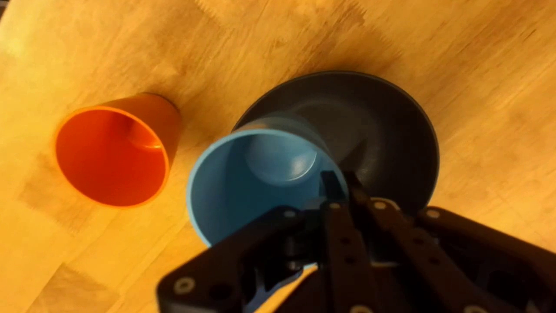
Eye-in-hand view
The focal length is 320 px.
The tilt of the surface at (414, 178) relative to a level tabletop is 69 deg.
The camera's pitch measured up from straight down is 24 deg.
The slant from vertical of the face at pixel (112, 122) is 8 deg.
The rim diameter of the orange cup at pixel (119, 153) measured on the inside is 3 inches.
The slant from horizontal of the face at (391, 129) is 64 deg.
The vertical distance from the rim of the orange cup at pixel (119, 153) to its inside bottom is 3 inches.
